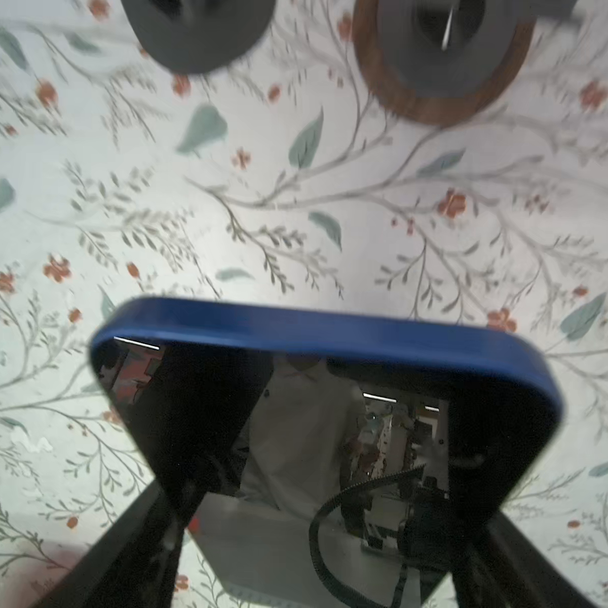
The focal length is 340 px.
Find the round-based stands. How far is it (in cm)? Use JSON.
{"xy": [195, 38], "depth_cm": 18.7}
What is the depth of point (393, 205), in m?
0.201
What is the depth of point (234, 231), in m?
0.206
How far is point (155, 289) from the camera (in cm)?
21.4
